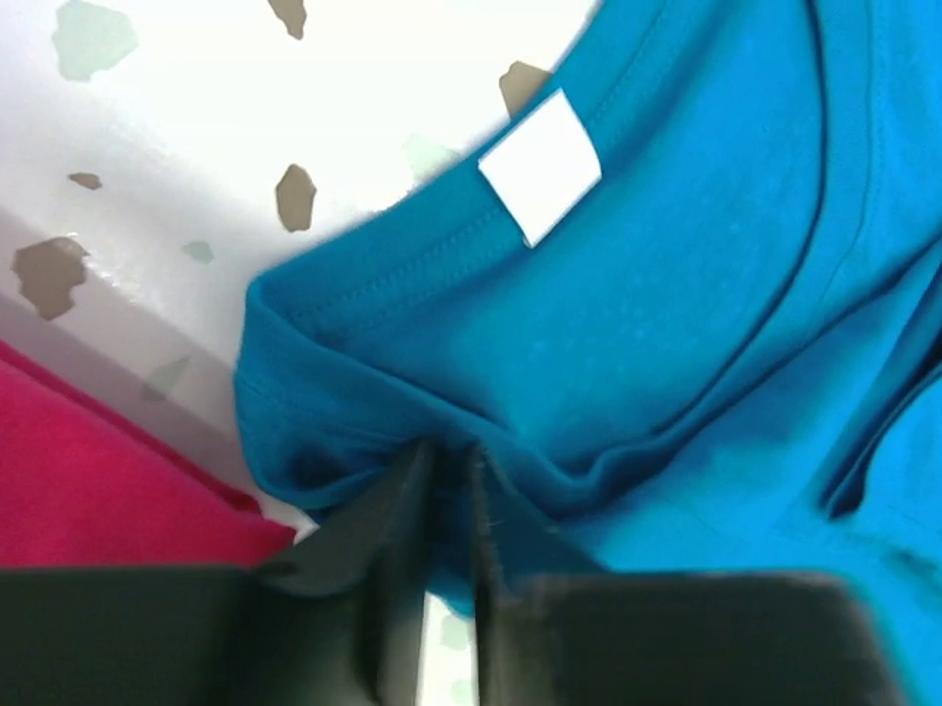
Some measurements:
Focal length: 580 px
A grasp on the white label requires a jaw opening of about 2.6 cm.
Ranking the teal blue t-shirt and the white label by depth, the farther comes out as the teal blue t-shirt.
